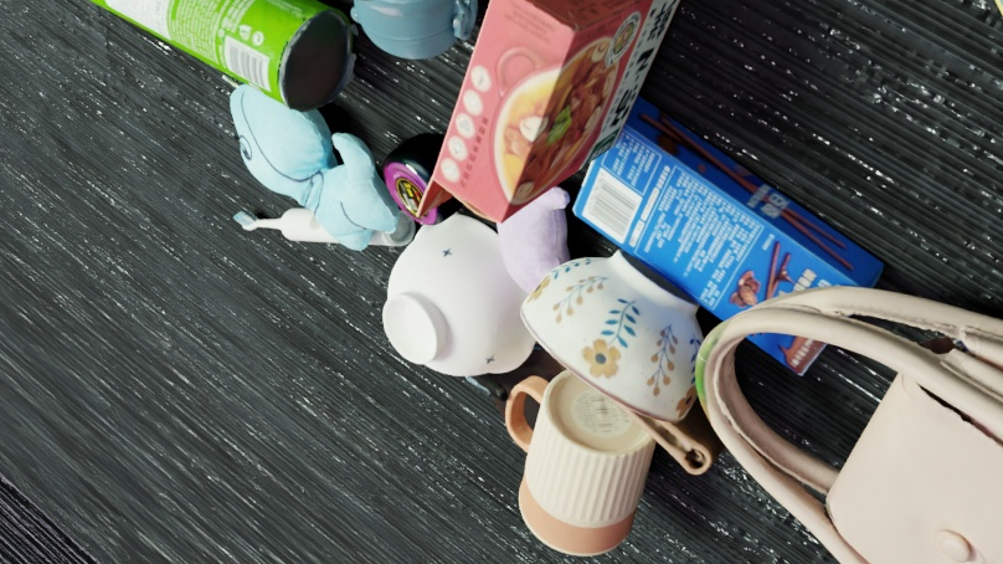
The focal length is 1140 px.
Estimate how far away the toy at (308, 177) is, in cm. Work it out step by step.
Edges: (234, 89), (406, 231)
Real span across the line of sight ≈ 15.6 cm
Apparent span = sqrt((406 - 234)^2 + (231 - 89)^2) = 223 px
Distance from the camera = focal length * real span / apparent span = 1140 * 15.6 / 223 = 79.7 cm
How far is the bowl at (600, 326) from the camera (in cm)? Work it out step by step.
Edges: (532, 290), (693, 404)
Real span across the line of sight ≈ 11.2 cm
Apparent span = sqrt((693 - 532)^2 + (404 - 290)^2) = 197 px
Distance from the camera = focal length * real span / apparent span = 1140 * 11.2 / 197 = 64.8 cm
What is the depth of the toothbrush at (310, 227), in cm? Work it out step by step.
Edges: (234, 220), (415, 232)
Real span across the line of sight ≈ 14.0 cm
Apparent span = sqrt((415 - 234)^2 + (232 - 220)^2) = 181 px
Distance from the camera = focal length * real span / apparent span = 1140 * 14.0 / 181 = 88.2 cm
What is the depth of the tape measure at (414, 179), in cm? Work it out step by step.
Edges: (410, 137), (431, 225)
Real span across the line of sight ≈ 5.8 cm
Apparent span = sqrt((431 - 410)^2 + (225 - 137)^2) = 90 px
Distance from the camera = focal length * real span / apparent span = 1140 * 5.8 / 90 = 73.5 cm
